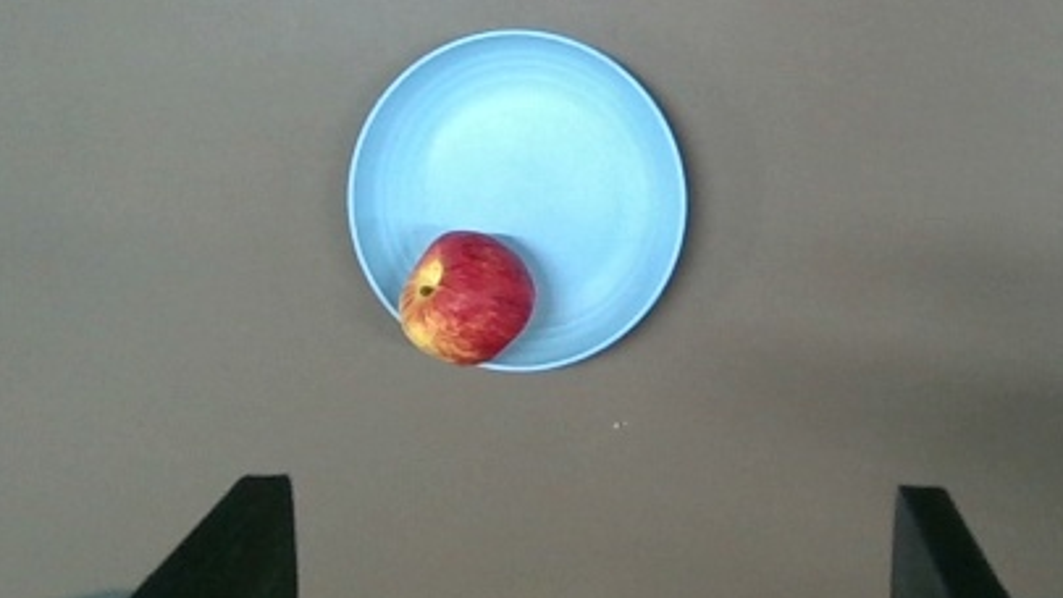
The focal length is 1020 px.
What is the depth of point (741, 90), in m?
0.603
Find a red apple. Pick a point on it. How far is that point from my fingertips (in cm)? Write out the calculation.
Where the fingertips would meet: pixel (595, 544), depth ≈ 16.4 cm
Red apple: pixel (471, 300), depth ≈ 55.9 cm
Ahead = object depth - fingertip depth = 55.9 - 16.4 = 39.5 cm
Right of the fingertips ≈ -9.3 cm
Down from the fingertips ≈ 1.5 cm
Straight-line distance = √(ahead² + right² + down²) = √(39.5² + (-9.3)² + 1.5²) = 40.6 cm
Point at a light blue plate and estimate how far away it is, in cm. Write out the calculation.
Location: (536, 153)
Opposite edges: (373, 106), (665, 287)
Span in the image = √((665 - 373)² + (287 - 106)²) = 344 px
True span ≈ 20.2 cm
Distance from the camera = focal length · true span / span in the image = 1020 · 20.2 / 344 = 59.9 cm
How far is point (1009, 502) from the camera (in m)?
0.602
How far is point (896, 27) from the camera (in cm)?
59.5
